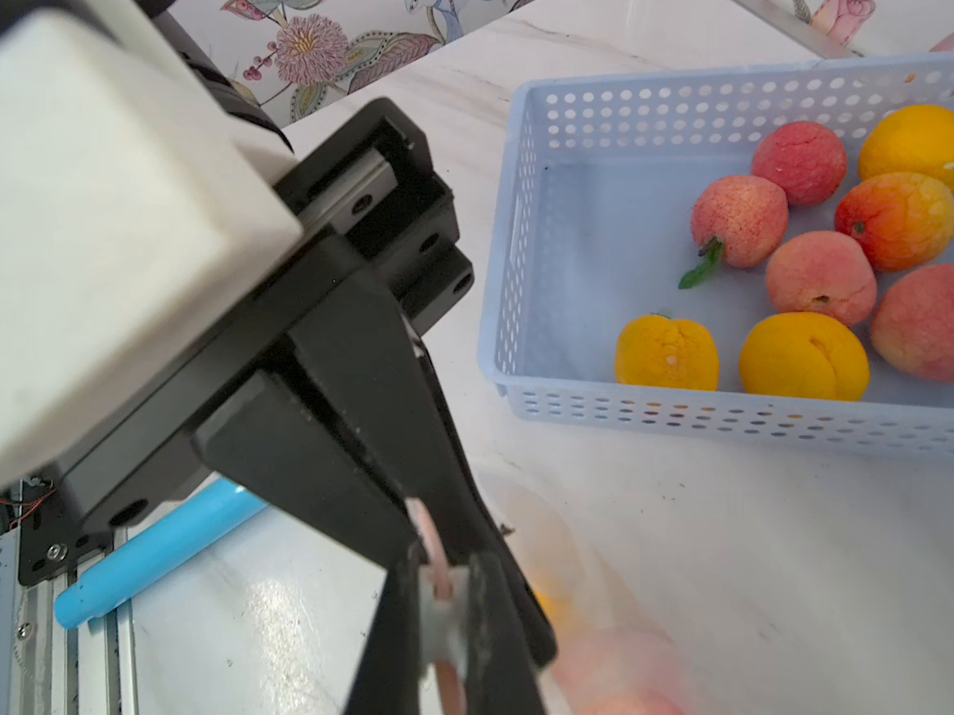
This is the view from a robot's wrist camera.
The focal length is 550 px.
Which way does the yellow fruit at (803, 357) travel if it's shoved inward, toward the photo's middle, right or left?
left
Going by the picture, should the yellow fruit at (803, 357) be shifted right or left to make it more off-centre?
right
